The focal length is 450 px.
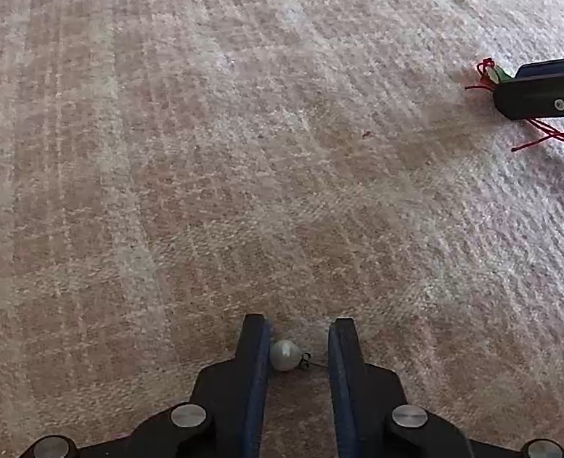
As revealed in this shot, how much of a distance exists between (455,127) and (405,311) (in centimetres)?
8.6

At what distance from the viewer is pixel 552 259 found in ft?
0.486

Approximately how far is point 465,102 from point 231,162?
0.108m

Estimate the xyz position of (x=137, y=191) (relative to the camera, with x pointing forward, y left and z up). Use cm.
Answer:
(14.5, 4.8, 1.2)

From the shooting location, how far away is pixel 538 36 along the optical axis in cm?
22.2

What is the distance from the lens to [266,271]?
136 mm

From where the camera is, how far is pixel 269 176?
15.2 cm

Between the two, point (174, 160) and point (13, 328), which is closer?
point (13, 328)

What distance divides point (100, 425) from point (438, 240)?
4.78 inches

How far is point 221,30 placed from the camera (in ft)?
0.627

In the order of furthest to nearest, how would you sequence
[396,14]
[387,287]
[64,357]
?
1. [396,14]
2. [387,287]
3. [64,357]

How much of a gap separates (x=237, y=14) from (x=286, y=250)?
12.8cm

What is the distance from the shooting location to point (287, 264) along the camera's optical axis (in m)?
0.138

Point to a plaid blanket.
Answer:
(220,107)

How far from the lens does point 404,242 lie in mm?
145

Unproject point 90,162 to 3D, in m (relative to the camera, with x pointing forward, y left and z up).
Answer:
(0.149, 0.069, 0.024)

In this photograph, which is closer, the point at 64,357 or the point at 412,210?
the point at 64,357

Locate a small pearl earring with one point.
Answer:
(283, 353)

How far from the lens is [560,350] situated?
13.0 centimetres
